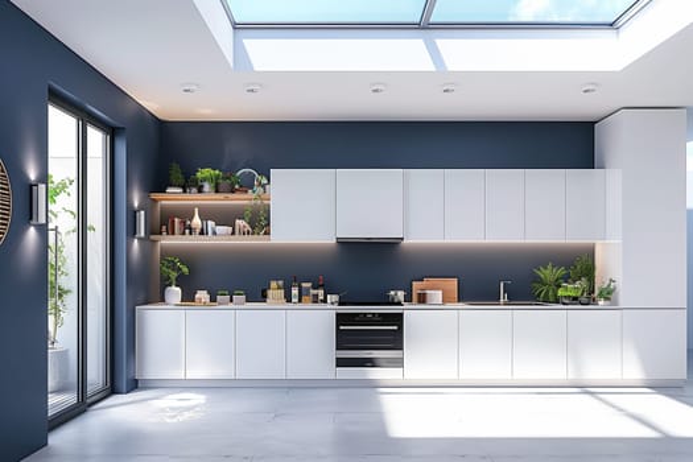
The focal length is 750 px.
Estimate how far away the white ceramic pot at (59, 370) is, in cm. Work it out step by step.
Endpoints: (58, 347), (58, 391)
Real size ≈ 34.1 cm
Apparent size = 391 − 347 = 44 px
Depth = focal length × real size ÷ apparent size = 750 × 34.1 ÷ 44 = 581.2 cm
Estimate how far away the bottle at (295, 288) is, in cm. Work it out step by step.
Endpoints: (295, 276), (295, 303)
Real size ≈ 28.9 cm
Apparent size = 303 − 276 = 27 px
Depth = focal length × real size ÷ apparent size = 750 × 28.9 ÷ 27 = 802.8 cm
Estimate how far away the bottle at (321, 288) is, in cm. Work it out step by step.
Endpoints: (320, 274), (321, 302)
Real size ≈ 29.6 cm
Apparent size = √((321 − 320)² + (302 − 274)²) = 28 px
Depth = focal length × real size ÷ apparent size = 750 × 29.6 ÷ 28 = 792.9 cm
